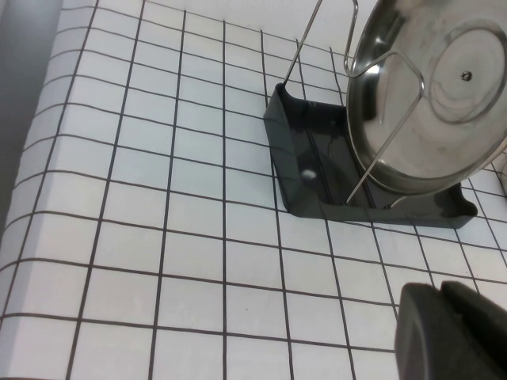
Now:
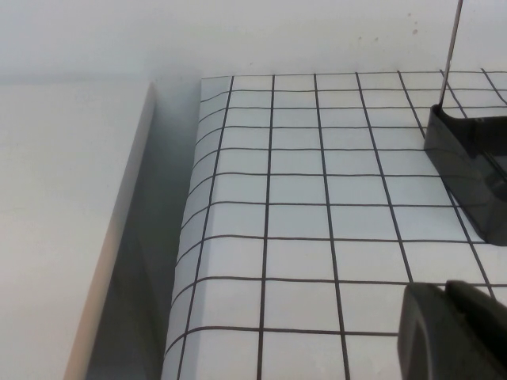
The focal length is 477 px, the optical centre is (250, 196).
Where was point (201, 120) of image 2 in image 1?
[59, 32]
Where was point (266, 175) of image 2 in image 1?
[119, 114]
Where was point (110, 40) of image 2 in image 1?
out of view
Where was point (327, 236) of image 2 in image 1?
[165, 187]
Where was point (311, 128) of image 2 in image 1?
[171, 73]
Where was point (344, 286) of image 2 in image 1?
[170, 235]
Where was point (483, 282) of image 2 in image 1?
[277, 244]
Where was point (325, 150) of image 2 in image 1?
[179, 100]
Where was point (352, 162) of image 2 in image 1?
[201, 118]
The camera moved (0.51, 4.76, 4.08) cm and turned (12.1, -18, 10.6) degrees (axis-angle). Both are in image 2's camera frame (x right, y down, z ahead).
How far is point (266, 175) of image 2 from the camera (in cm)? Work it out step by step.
Same point in image 1: (119, 114)
Lens distortion: small
Corrected for the turn = (119, 114) rotated by (-12.1, 18, -10.6) degrees = (269, 228)
Disparity in y = 228 - 175 = 53 px
Pixels from centre = 228 - 196 = 32 px
Depth = (focal length · move down - pixels from centre · move ahead) / disparity = (477 · 4.76 - 32 · 4.08) / 53 = (2270.52 - 130.56) / 53 = 2139.96 / 53 = 40.4 cm
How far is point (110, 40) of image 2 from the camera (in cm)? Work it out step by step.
Same point in image 1: out of view, so can't triangulate
Depth by eye ≈ 52.9 cm
